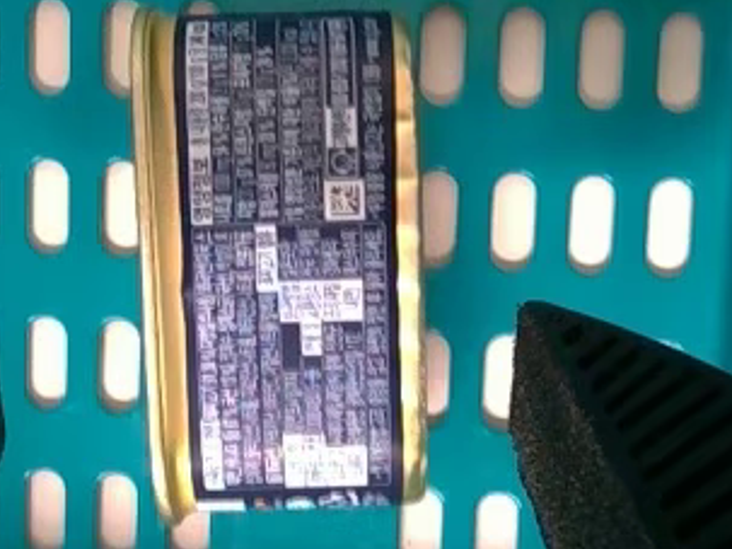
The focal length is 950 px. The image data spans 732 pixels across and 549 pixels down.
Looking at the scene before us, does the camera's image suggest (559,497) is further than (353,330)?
No

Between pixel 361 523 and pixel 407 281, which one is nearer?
pixel 407 281

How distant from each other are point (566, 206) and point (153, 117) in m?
0.101

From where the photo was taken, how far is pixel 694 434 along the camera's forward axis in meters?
0.102

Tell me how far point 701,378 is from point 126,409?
149mm

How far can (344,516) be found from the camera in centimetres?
22.5

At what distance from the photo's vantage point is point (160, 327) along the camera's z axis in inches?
6.61

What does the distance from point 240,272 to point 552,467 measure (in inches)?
2.82

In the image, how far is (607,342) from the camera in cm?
12.2

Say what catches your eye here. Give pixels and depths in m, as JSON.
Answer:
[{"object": "can", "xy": [295, 259], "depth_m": 0.169}]

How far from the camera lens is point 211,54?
0.556ft

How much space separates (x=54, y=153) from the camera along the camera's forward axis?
221 mm

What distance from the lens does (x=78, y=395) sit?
22.3 centimetres

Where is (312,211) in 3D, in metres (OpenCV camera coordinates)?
(-0.010, -0.011, 0.169)

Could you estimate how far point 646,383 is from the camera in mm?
113

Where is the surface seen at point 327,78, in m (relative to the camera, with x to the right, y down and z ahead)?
(-0.007, -0.035, 0.170)

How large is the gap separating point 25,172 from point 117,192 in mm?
23

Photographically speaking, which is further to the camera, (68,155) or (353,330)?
(68,155)
